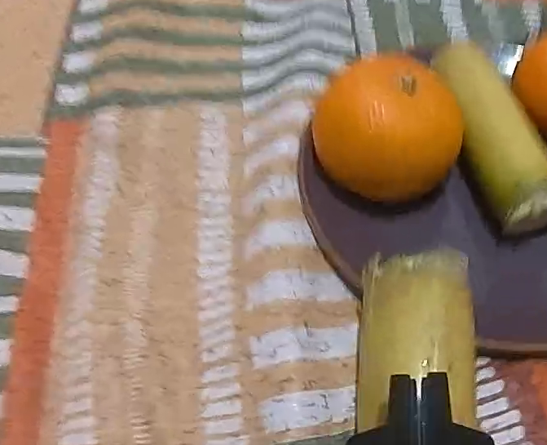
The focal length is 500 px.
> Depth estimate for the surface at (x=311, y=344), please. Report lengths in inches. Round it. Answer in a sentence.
The distance from the camera to the surface at (x=311, y=344) is 7 in.
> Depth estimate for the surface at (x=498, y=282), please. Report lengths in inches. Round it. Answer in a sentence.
The distance from the camera to the surface at (x=498, y=282) is 8 in.
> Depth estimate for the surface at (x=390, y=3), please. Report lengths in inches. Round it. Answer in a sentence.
The distance from the camera to the surface at (x=390, y=3) is 13 in.
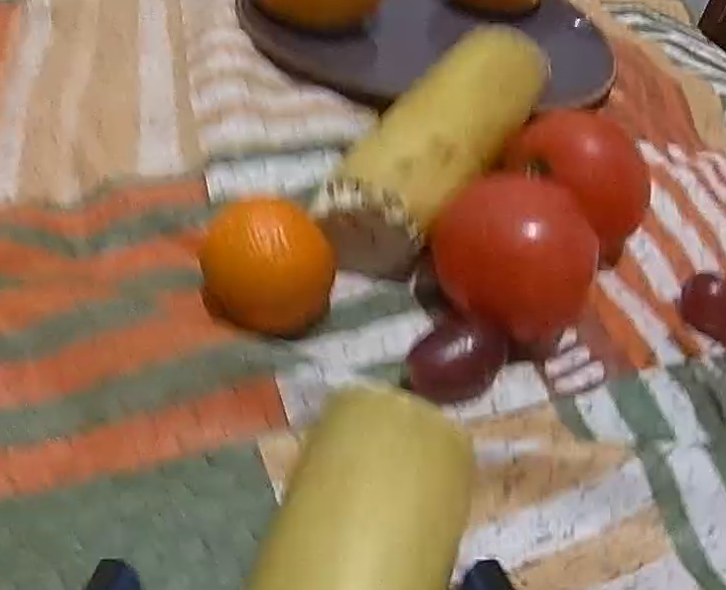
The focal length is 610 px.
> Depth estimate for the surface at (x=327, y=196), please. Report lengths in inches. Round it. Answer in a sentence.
The distance from the camera to the surface at (x=327, y=196) is 7 in.
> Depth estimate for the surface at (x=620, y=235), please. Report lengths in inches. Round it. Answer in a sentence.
The distance from the camera to the surface at (x=620, y=235) is 7 in.
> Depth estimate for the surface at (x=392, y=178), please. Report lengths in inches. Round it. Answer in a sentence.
The distance from the camera to the surface at (x=392, y=178) is 7 in.
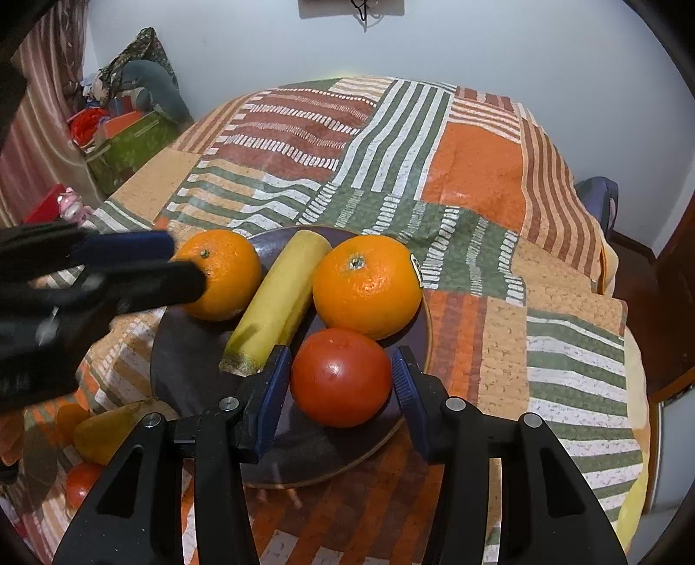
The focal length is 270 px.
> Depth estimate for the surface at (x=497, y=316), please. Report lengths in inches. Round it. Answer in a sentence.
The distance from the camera to the surface at (x=497, y=316) is 6 in.
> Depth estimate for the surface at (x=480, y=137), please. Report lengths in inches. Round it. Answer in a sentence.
The distance from the camera to the surface at (x=480, y=137) is 11 in.
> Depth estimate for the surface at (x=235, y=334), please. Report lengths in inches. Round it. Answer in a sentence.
The distance from the camera to the surface at (x=235, y=334) is 6 in.
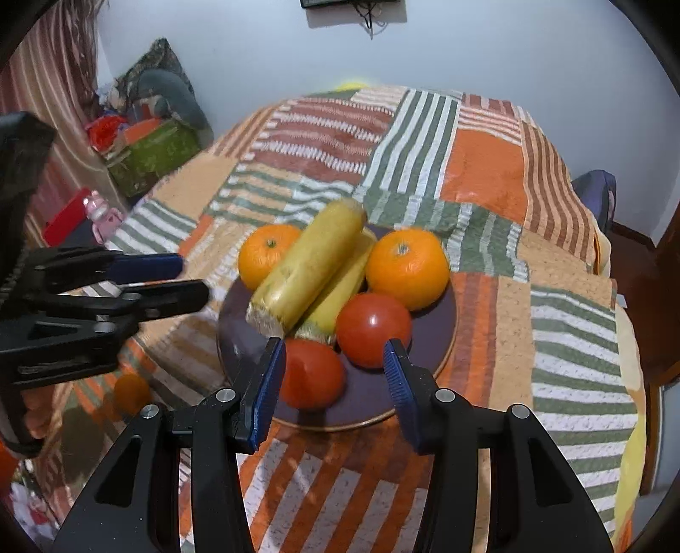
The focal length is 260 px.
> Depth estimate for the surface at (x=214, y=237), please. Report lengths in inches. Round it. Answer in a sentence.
The distance from the camera to the surface at (x=214, y=237) is 12 in.
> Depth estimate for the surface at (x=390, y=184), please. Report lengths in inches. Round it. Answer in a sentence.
The distance from the camera to the surface at (x=390, y=184) is 12 in.
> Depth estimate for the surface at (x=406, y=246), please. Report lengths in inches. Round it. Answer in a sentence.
The distance from the camera to the surface at (x=406, y=246) is 7 in.
